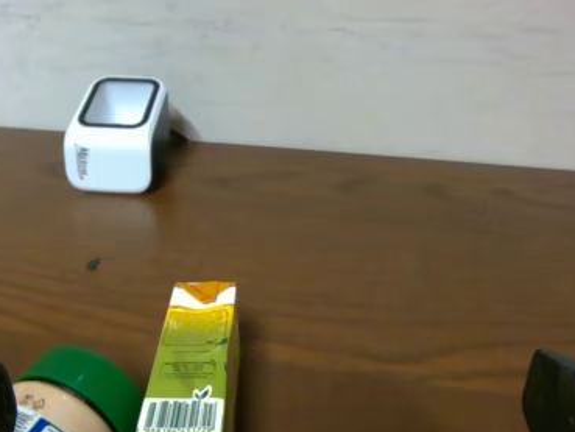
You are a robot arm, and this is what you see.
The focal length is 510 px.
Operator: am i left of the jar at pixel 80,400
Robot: no
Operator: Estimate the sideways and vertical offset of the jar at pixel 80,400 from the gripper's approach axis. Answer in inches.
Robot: 3 in to the left; 4 in down
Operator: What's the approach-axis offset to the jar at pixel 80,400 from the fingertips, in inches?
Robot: about 4 in
